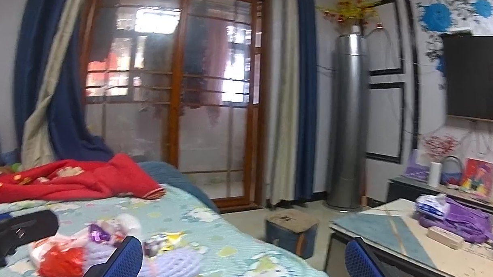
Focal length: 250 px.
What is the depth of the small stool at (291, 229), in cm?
150.0
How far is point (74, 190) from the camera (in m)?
0.581
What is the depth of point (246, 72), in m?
2.255
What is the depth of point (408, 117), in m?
1.967
